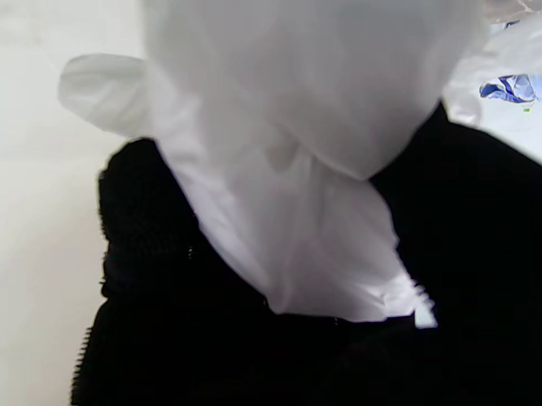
Operator: What distance separates the spot at pixel (91, 272) from the camera? In metres, please.
Robot: 0.415 m
Operator: Estimate the distance between the camera and the spot at pixel (10, 362). In metres, please.
Robot: 0.375 m
Operator: The spot at pixel (32, 274) to the spot at pixel (91, 272), how far? In metres, please.
Robot: 0.062 m
Operator: Which lies at the greater depth: the spot at pixel (530, 111) or the spot at pixel (20, 128)?
Robot: The spot at pixel (530, 111)
Operator: Depth reading at the spot at pixel (32, 274)? In metres, please.
Robot: 0.374 m
Operator: What depth would a depth sensor at the camera report for the spot at pixel (34, 230)? In metres, please.
Robot: 0.367 m
Operator: How far does the spot at pixel (48, 255) lie from the point of view of this shot? In metres, please.
Robot: 0.380 m
